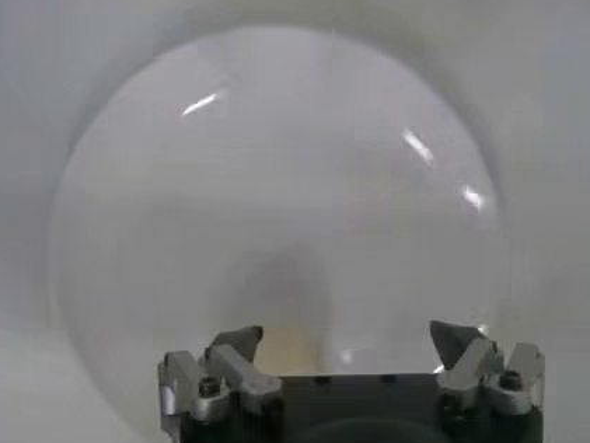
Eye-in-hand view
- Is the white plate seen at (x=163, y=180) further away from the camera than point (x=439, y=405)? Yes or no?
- Yes
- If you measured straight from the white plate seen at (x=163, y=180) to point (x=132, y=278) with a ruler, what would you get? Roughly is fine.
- Approximately 0.07 metres.
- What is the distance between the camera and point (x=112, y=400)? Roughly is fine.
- 0.33 metres.
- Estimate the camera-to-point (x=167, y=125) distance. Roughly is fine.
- The depth is 0.34 metres.
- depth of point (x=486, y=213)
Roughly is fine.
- Somewhere near 0.35 metres.
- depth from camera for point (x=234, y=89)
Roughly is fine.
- Looks like 0.34 metres.
